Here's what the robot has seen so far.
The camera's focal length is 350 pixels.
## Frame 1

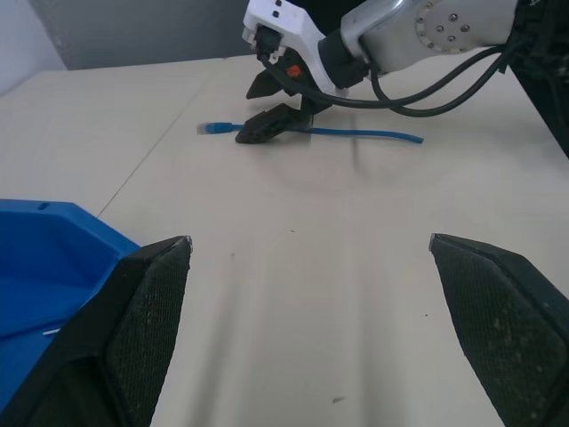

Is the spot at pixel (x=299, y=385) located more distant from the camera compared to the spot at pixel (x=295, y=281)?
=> no
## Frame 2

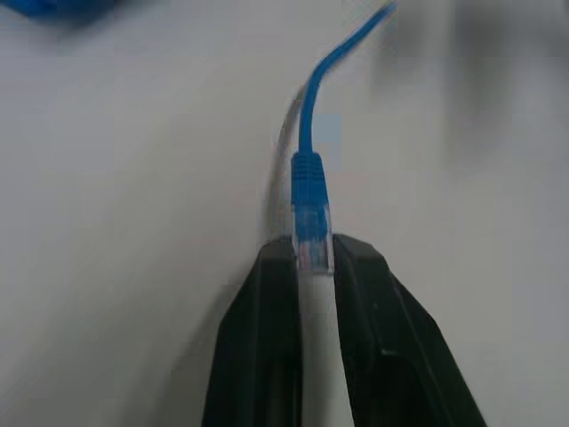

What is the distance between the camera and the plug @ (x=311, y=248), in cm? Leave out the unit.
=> 9.4
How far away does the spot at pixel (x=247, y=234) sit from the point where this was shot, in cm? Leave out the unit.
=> 12.0
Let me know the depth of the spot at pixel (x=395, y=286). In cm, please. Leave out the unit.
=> 7.1
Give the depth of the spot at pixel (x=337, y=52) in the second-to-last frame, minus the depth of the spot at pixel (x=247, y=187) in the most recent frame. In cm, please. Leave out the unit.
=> 18.6
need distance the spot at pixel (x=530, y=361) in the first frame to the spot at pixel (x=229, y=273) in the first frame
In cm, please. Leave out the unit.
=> 23.0
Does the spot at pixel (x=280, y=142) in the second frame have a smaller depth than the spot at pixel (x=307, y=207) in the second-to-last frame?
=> yes
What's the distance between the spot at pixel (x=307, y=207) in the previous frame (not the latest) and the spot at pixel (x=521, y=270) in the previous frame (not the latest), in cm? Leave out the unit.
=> 25.2
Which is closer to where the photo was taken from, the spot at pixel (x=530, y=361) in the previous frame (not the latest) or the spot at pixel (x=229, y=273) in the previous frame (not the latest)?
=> spot at pixel (x=530, y=361) in the previous frame (not the latest)
